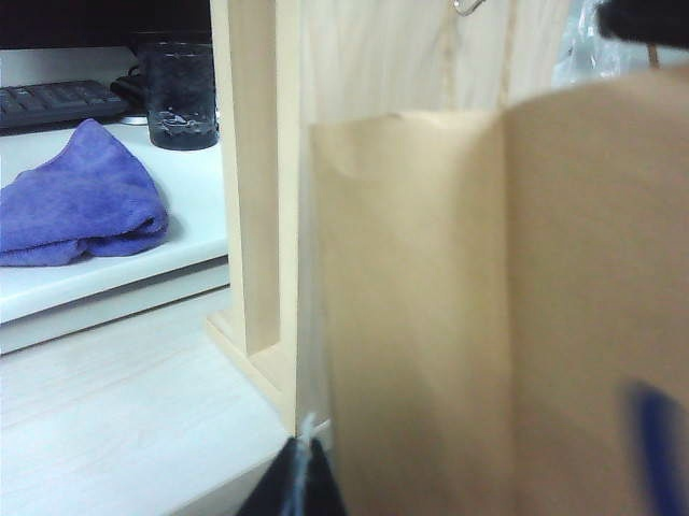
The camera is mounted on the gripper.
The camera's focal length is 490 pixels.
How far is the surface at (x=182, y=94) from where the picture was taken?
around 50.3 centimetres

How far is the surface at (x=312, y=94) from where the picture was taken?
around 20.3 centimetres

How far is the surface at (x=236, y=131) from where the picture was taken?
around 25.5 centimetres

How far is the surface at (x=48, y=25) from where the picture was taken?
around 54.3 centimetres

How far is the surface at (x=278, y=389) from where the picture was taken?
around 30.3 centimetres

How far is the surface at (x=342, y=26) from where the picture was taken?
around 19.8 centimetres

